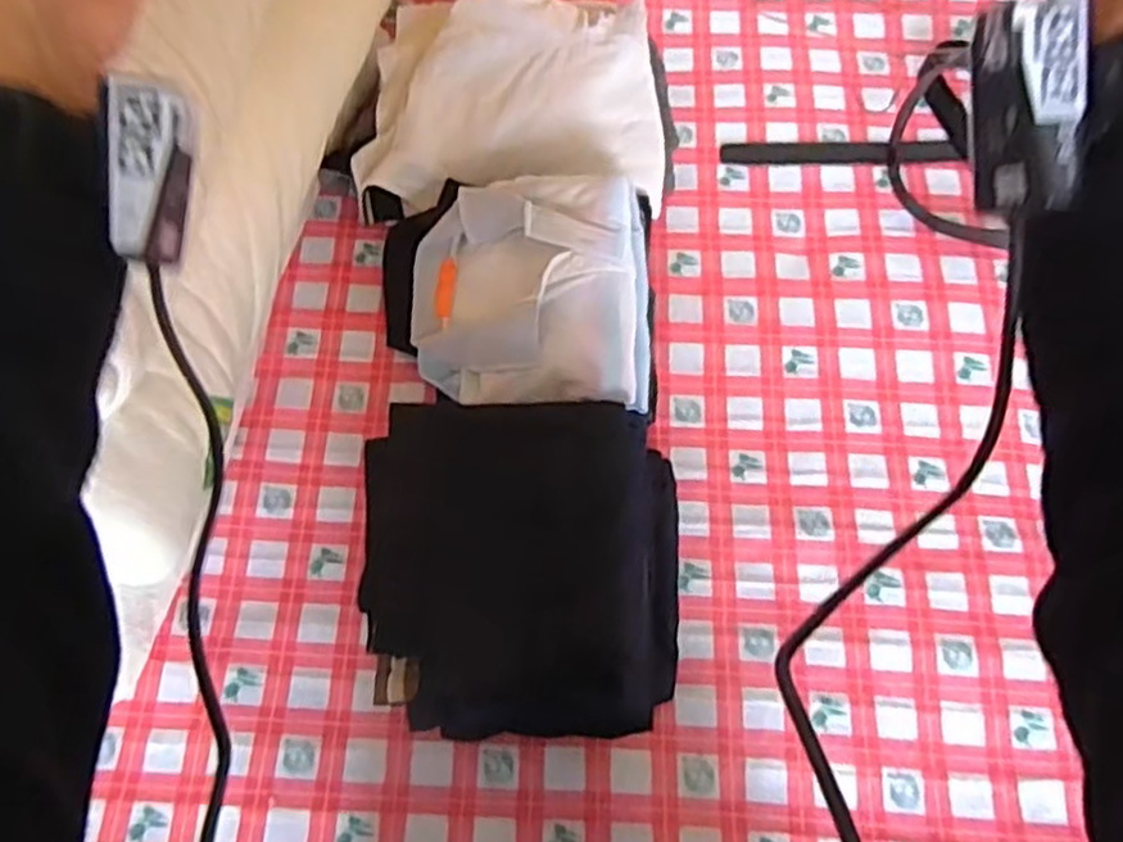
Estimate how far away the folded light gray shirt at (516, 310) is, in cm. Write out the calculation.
Edges: (412, 295), (649, 295)
Actual size ≈ 26.0 cm
Apparent size = 649 - 412 = 237 px
Focal length ≈ 840 px
Depth = focal length × actual size / apparent size = 840 × 26.0 / 237 = 92.2 cm
